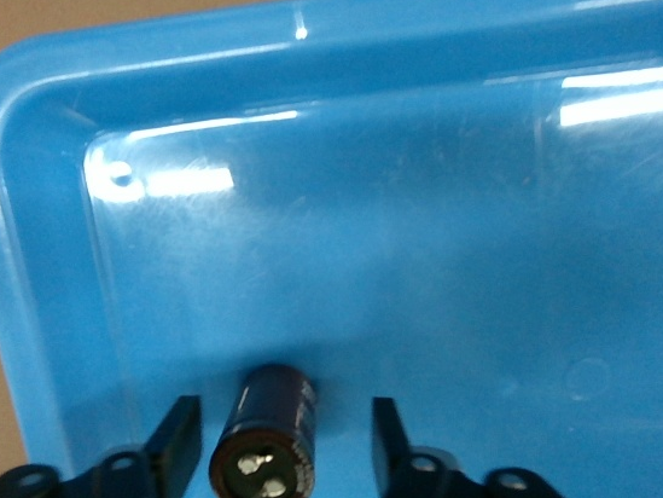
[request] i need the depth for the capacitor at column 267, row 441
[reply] Somewhere near 0.13 meters.
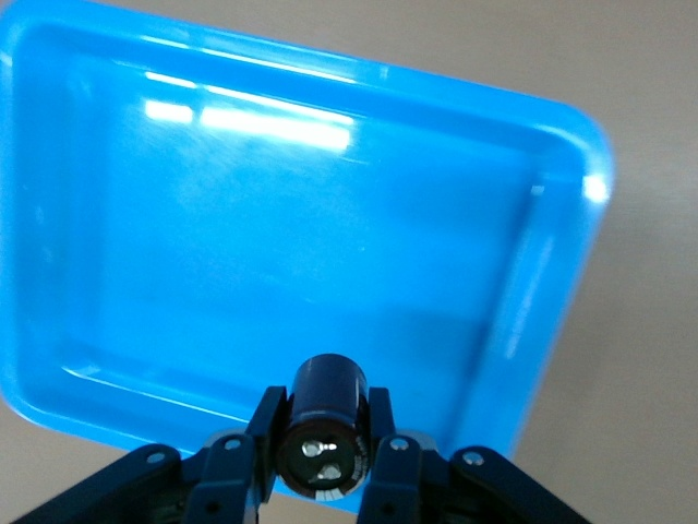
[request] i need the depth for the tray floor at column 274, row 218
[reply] Somewhere near 0.26 meters.
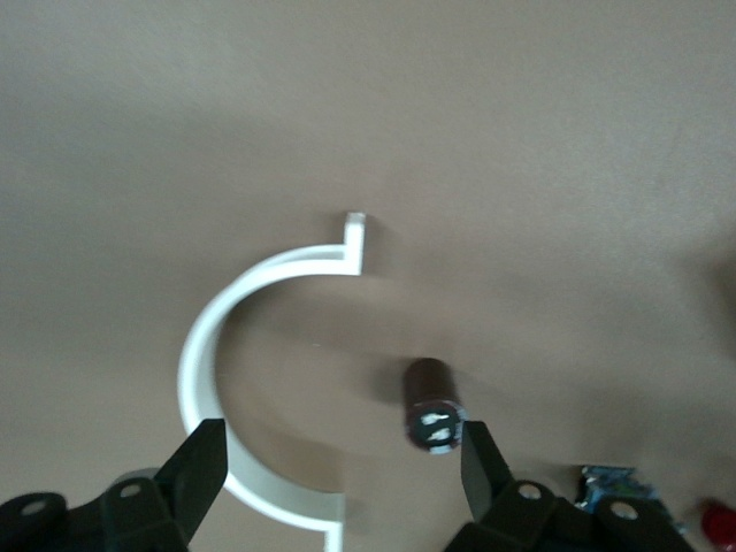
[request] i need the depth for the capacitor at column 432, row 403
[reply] Somewhere near 0.21 meters.
